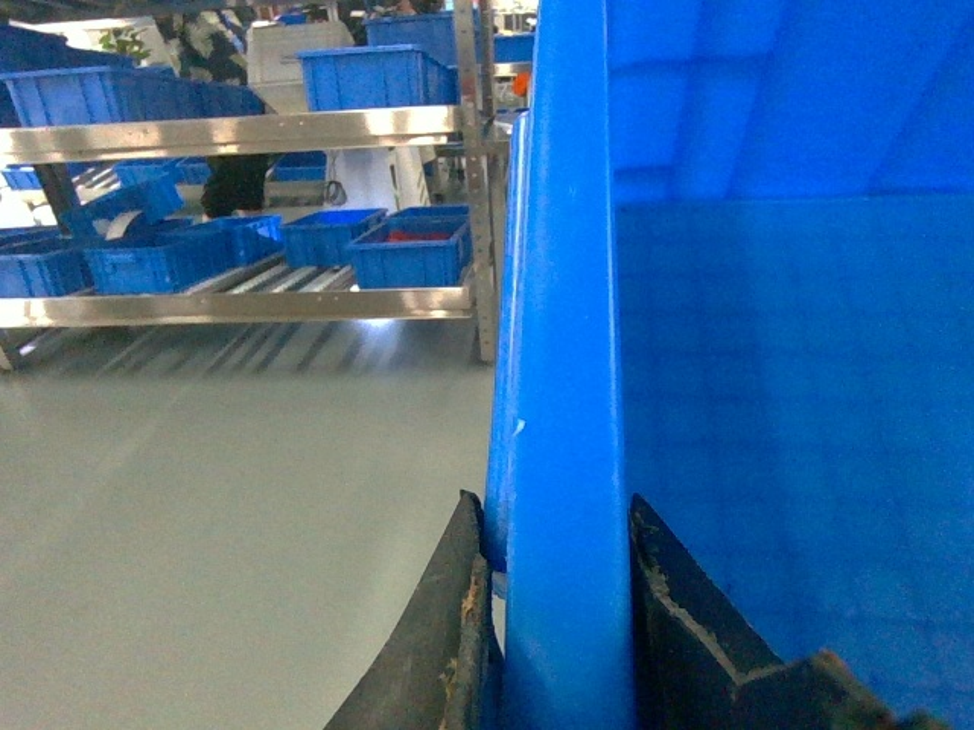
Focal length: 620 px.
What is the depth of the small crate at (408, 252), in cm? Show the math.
True size ≈ 35.0 cm
Edges: (352, 255), (460, 251)
Apparent size = sqrt((460 - 352)^2 + (255 - 251)^2) = 108 px
Depth = focal length * true size / apparent size = 620 * 35.0 / 108 = 200.9 cm
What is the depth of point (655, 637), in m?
0.07
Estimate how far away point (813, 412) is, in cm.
24.4
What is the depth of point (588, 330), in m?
0.09
